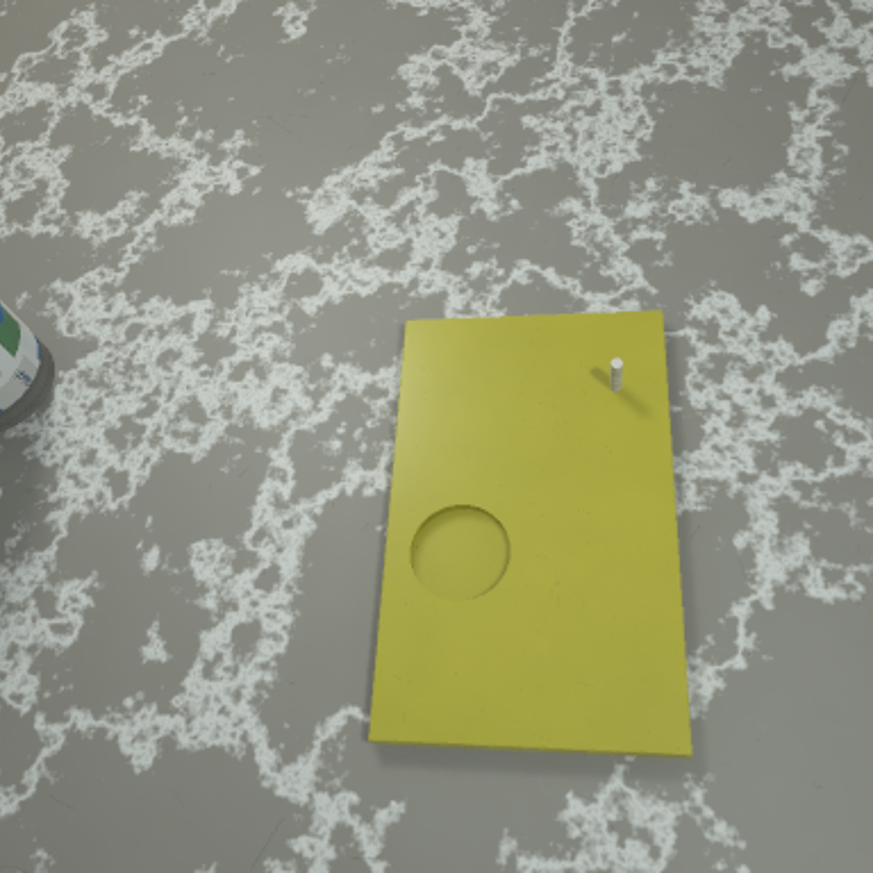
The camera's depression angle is 61°.
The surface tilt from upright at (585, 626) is 90°.
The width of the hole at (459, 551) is 45 mm.
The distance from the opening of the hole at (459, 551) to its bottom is 5 mm.
